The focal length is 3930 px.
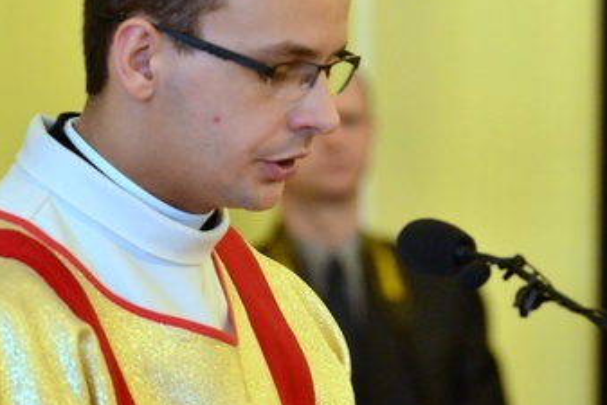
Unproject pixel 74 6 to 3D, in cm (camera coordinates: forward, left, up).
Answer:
(815, 47, 41)

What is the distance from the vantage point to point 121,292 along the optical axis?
14.4 feet

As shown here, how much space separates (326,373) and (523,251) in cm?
768

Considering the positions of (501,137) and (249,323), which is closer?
(249,323)

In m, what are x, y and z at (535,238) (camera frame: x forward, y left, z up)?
(12.65, -0.75, -0.12)

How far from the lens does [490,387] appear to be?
32.8 ft

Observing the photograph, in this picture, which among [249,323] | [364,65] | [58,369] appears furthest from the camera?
[364,65]

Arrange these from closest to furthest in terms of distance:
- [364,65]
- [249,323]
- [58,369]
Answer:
[58,369] → [249,323] → [364,65]

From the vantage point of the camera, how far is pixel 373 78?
1252 cm

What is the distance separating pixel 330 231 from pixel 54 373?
525 cm

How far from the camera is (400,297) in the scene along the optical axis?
31.6 ft

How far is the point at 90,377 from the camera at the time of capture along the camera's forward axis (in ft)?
13.6

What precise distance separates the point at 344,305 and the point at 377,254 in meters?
0.16

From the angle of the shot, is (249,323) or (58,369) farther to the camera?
(249,323)

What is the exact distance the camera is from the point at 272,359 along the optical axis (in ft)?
16.0

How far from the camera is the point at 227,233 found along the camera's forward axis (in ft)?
16.5

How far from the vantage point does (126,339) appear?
171 inches

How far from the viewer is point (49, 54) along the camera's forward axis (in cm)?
799

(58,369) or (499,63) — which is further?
(499,63)

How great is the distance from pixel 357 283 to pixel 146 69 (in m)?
5.14

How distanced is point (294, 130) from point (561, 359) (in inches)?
332

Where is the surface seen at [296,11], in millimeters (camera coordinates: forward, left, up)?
(4312, 8, 209)

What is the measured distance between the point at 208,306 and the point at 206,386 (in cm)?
19
